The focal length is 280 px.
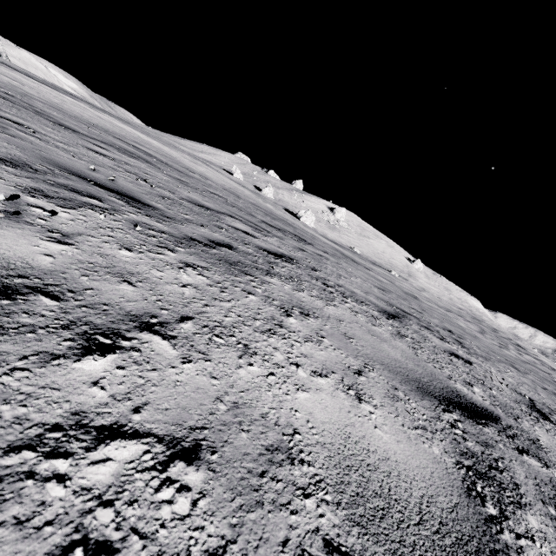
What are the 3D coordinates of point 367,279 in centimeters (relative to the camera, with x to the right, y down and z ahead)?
(298, 4, 930)

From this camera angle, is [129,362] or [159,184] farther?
[159,184]

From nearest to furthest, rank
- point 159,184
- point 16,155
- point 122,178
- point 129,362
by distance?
point 129,362 < point 16,155 < point 122,178 < point 159,184

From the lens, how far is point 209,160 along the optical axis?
226 feet

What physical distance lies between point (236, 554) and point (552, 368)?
1631 inches

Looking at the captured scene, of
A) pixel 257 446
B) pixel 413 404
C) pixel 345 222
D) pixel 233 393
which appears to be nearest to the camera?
pixel 257 446

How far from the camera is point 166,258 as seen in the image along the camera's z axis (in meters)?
2.04

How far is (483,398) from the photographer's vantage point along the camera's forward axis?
9.16 ft

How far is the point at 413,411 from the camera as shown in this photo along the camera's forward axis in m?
1.71

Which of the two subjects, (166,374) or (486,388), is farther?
(486,388)

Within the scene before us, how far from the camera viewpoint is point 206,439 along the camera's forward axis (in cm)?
92

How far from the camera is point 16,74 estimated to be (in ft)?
49.5

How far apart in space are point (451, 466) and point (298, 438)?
2.97 feet

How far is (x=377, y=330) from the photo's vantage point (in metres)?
3.15

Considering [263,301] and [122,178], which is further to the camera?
[122,178]

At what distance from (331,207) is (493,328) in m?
44.7

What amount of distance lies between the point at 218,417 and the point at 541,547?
151 cm

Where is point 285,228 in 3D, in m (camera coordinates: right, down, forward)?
(0.30, -1.97, 11.18)

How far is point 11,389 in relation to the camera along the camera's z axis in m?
0.78

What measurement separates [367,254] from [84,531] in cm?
5449

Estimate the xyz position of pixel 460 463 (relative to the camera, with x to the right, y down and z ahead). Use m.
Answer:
(0.96, 0.97, 1.46)

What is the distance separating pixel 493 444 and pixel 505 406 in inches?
58.7

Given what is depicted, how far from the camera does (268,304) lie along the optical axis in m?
2.12
